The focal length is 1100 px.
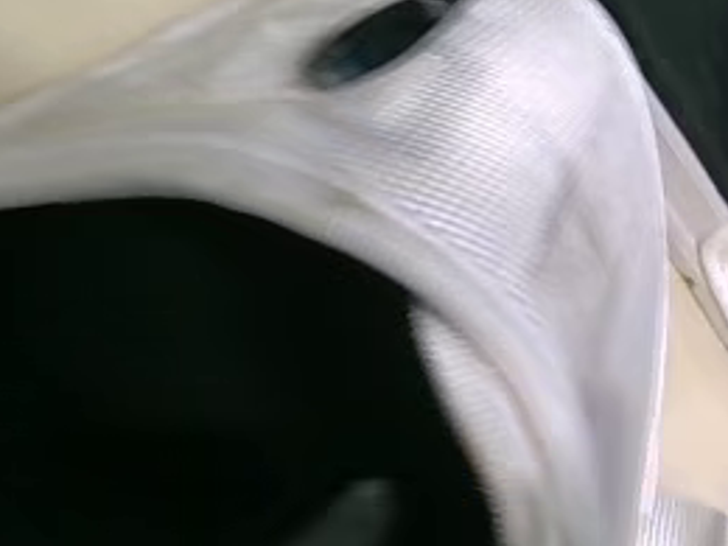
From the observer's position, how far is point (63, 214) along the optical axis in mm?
117

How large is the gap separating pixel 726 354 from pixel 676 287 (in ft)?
0.104

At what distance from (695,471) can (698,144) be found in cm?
9.0

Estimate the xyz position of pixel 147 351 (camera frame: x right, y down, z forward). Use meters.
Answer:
(-0.023, 0.009, 0.120)

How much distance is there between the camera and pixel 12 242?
0.120m

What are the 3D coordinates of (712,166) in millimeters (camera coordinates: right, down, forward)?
(87, -27, 271)

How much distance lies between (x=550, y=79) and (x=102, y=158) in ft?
0.173

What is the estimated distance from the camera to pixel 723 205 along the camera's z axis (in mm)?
272

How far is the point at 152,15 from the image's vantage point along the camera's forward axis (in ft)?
0.582

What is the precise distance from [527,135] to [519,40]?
16 mm

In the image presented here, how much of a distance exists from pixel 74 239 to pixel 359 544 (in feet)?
0.142

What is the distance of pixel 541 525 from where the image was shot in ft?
0.352

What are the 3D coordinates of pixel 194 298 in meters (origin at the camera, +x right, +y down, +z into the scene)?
(-0.017, 0.003, 0.118)

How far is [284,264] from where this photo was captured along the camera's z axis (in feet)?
0.376

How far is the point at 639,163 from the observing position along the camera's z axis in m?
0.142

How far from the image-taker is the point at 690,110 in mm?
270

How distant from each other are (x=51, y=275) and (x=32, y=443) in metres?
0.019

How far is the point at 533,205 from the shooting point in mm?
114
